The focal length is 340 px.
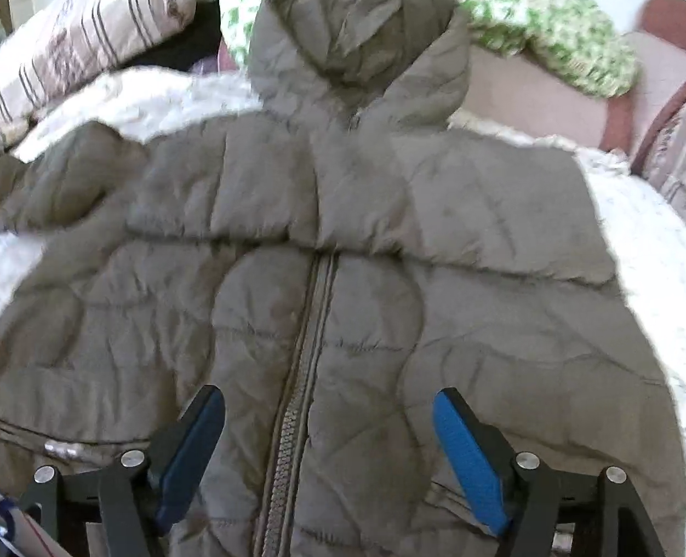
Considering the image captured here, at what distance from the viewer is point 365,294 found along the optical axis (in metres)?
0.206

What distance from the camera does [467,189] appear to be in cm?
25.5

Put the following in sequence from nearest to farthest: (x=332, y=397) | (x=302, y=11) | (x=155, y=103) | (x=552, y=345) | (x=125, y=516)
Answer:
1. (x=125, y=516)
2. (x=332, y=397)
3. (x=552, y=345)
4. (x=302, y=11)
5. (x=155, y=103)

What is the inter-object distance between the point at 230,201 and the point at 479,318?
0.178 meters

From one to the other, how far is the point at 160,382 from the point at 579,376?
0.790 feet

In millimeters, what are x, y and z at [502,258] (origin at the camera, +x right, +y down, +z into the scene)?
(112, -16, 220)

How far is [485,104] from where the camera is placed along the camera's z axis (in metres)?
0.474

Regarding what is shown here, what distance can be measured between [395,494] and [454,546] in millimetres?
39

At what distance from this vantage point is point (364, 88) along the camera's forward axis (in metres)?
0.415

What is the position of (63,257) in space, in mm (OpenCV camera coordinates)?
(-218, -21, 198)

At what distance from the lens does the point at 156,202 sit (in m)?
0.216

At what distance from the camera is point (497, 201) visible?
0.249 m

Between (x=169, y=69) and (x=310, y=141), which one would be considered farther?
(x=169, y=69)

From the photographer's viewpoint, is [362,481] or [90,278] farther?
[90,278]

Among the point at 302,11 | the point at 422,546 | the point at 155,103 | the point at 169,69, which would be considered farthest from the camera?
the point at 169,69

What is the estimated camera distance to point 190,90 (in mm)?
470

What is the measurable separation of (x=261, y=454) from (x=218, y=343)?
0.066m

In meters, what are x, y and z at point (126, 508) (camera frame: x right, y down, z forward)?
(-0.044, 0.046, 0.046)

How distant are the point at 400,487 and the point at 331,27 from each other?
46.5 cm

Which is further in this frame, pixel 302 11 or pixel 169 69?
pixel 169 69

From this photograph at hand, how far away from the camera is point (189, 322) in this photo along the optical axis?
0.583 feet

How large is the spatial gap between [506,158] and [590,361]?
21.0cm

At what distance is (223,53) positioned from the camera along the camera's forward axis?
1.611 feet
